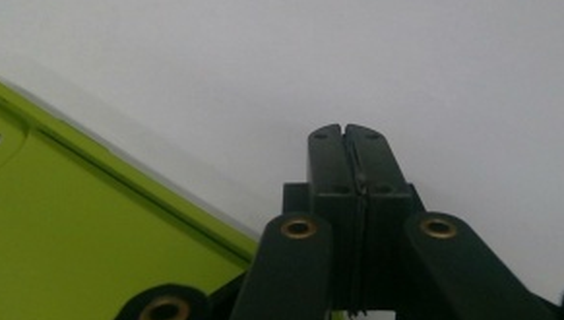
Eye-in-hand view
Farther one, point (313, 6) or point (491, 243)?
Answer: point (313, 6)
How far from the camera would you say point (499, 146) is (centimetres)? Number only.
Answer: 15.2
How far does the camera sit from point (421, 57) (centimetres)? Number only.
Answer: 17.0
